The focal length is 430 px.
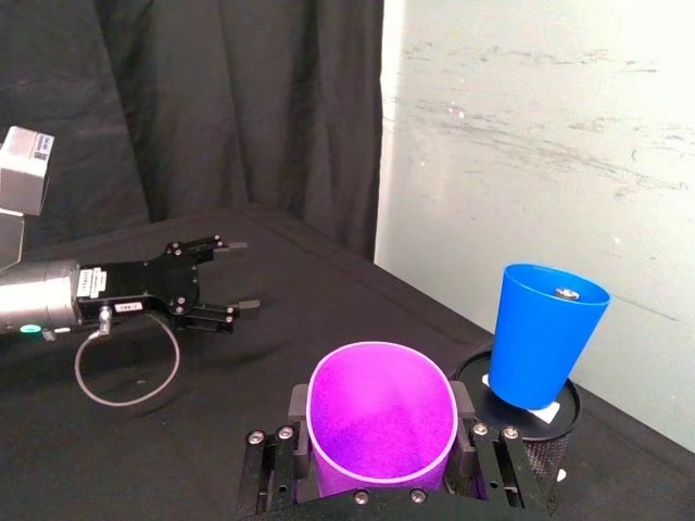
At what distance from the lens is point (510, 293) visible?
0.856ft

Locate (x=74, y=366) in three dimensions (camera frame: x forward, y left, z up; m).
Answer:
(0.453, 0.291, -0.113)

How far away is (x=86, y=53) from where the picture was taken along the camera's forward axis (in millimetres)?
637

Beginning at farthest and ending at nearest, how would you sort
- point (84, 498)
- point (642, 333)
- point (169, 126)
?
point (169, 126)
point (642, 333)
point (84, 498)

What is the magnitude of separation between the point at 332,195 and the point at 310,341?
20.93 inches

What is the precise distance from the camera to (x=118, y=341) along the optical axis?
0.489 meters

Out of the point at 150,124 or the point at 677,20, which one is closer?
the point at 677,20

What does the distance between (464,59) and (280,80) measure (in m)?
0.341

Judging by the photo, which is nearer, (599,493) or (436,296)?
(599,493)

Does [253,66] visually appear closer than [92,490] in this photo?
No

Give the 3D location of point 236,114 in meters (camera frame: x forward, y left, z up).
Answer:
(0.804, 0.208, 0.277)

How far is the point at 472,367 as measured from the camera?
321 mm

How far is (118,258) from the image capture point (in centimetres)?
67.3

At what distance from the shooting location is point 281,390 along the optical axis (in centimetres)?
42.9

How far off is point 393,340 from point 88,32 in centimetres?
62.8

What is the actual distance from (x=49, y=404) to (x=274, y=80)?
0.644 metres

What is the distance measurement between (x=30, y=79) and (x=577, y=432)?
2.696 ft

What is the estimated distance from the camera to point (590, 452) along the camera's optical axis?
365mm

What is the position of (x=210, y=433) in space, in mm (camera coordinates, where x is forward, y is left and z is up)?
(381, 122, -155)

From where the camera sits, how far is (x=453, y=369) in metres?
0.458

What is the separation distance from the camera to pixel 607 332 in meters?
0.698

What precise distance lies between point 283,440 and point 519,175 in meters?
0.715

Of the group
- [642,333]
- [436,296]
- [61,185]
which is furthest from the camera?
[436,296]
